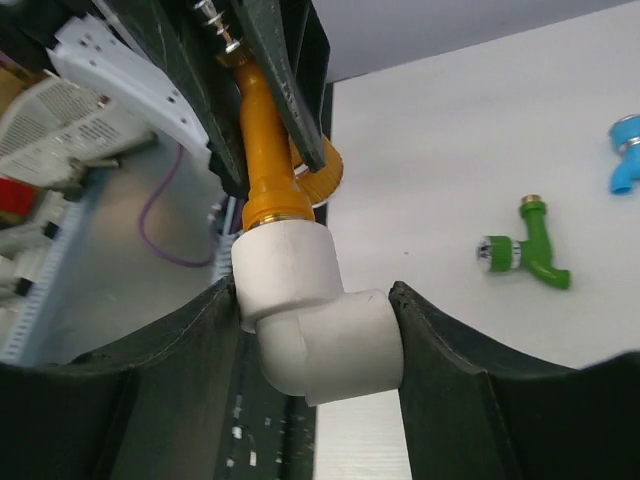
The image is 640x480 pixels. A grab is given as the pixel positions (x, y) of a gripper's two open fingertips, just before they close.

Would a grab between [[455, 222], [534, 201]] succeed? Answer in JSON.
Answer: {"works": false, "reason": "finger_hits_object"}

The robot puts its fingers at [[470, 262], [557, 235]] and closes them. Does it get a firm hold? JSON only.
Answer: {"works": true}

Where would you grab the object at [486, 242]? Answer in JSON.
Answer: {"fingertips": [[466, 254], [558, 240]]}

